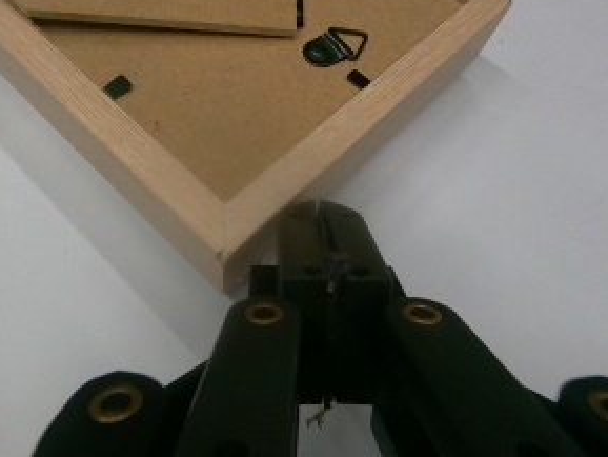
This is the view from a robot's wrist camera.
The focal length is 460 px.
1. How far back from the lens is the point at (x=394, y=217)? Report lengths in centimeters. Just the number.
13.5
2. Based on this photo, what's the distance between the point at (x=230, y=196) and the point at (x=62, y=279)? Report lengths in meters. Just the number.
0.051
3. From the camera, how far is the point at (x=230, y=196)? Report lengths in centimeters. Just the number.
9.6
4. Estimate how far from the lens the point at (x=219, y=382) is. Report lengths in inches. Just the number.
2.2
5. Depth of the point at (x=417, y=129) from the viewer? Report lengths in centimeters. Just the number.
15.1
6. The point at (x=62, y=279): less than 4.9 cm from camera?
no
